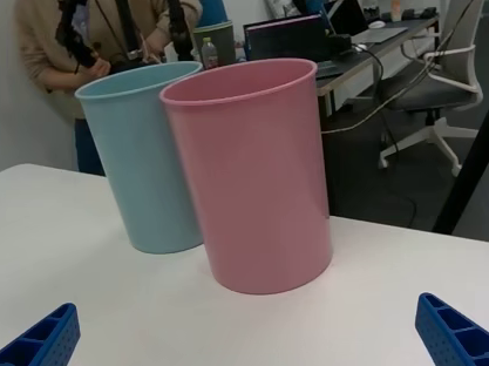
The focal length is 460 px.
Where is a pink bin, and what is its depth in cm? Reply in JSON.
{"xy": [252, 158], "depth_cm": 43.1}
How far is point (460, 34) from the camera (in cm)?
214.6
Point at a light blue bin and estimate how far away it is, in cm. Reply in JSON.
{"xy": [129, 127], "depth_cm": 53.1}
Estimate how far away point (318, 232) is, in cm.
49.5
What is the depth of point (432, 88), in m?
2.222
